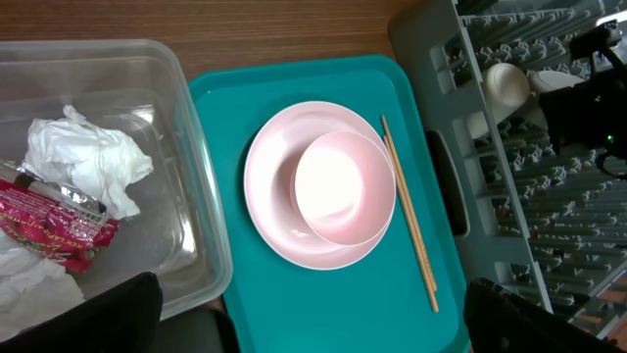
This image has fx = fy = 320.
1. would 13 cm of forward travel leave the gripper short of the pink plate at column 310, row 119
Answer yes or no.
Yes.
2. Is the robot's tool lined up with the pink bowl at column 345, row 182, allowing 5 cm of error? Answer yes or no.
No.
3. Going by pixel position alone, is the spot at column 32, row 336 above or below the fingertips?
Below.
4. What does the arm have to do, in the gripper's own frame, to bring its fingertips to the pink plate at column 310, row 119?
0.5 cm to the left, then 2.8 cm down, then 28.5 cm forward.
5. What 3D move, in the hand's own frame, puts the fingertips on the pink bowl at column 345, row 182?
3.7 cm to the right, then 10.0 cm down, then 26.6 cm forward.
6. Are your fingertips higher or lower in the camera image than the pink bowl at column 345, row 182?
Lower.
